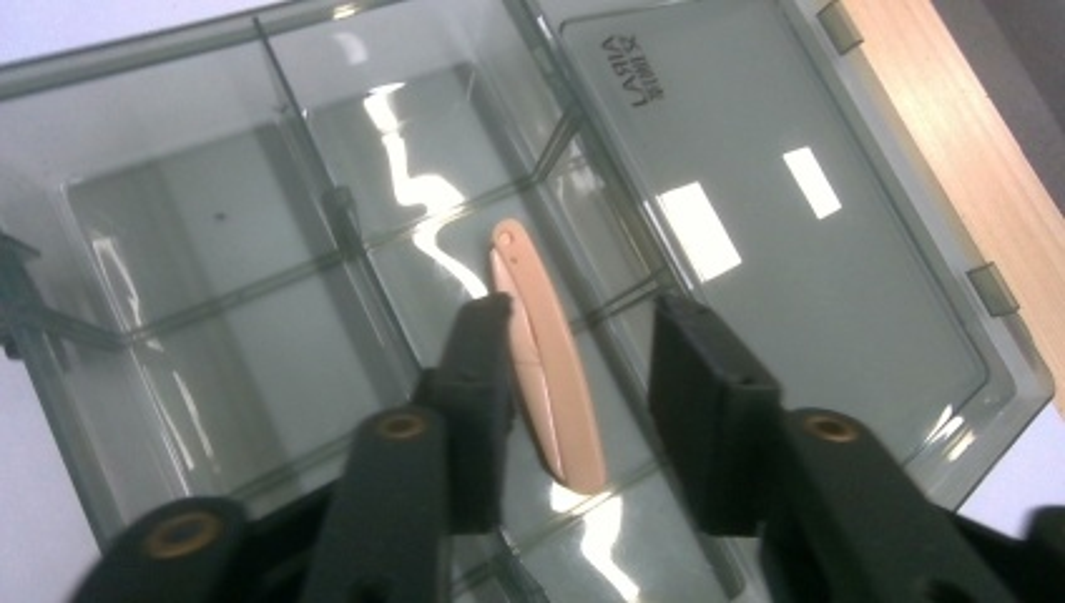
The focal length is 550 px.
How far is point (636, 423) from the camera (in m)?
0.164
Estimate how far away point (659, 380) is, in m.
0.099
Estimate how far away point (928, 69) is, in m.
0.252
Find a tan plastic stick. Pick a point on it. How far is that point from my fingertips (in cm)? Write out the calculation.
Where the fingertips would meet: pixel (574, 333), depth: about 11.2 cm
Tan plastic stick: pixel (548, 368), depth: about 15.3 cm
Ahead = object depth - fingertip depth = 15.3 - 11.2 = 4.1 cm
Right of the fingertips: about -0.4 cm
Down from the fingertips: about 1.2 cm
Total distance = sqrt(ahead^2 + right^2 + down^2) = sqrt(4.1^2 + (-0.4)^2 + 1.2^2) = 4.3 cm
